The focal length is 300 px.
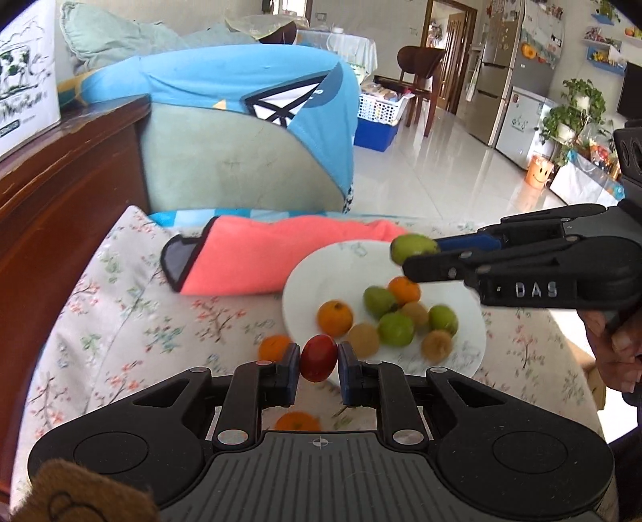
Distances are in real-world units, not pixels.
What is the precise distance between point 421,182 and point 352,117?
1.22 meters

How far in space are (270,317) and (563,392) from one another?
1.090 ft

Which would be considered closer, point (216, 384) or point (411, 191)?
point (216, 384)

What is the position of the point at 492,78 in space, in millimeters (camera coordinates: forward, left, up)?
(2281, -1816, 2113)

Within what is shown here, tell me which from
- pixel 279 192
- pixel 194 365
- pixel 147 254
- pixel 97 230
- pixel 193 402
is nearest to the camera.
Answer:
pixel 193 402

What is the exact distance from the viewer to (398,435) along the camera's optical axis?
0.199ft

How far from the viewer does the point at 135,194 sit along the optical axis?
1.176ft

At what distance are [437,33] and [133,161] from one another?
5342 millimetres

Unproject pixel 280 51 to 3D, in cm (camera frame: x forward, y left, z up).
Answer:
(30.3, 5.3, 29.0)

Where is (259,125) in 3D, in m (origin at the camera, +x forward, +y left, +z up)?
(0.360, 0.084, 0.204)

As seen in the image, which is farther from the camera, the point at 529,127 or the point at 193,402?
the point at 529,127

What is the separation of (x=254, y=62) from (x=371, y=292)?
319mm

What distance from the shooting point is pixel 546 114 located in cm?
171.3

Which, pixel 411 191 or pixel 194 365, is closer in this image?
pixel 194 365

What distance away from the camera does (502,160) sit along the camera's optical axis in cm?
232.7

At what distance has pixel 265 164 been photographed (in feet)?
1.31

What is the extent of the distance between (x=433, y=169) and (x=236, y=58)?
1627 mm

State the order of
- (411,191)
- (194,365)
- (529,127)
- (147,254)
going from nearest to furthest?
(194,365), (147,254), (411,191), (529,127)

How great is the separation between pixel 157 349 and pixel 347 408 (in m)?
0.17

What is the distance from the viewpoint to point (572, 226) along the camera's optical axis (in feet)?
0.46

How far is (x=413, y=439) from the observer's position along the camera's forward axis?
0.193 feet

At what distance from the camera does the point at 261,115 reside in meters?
0.35

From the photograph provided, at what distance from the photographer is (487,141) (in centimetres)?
257.2
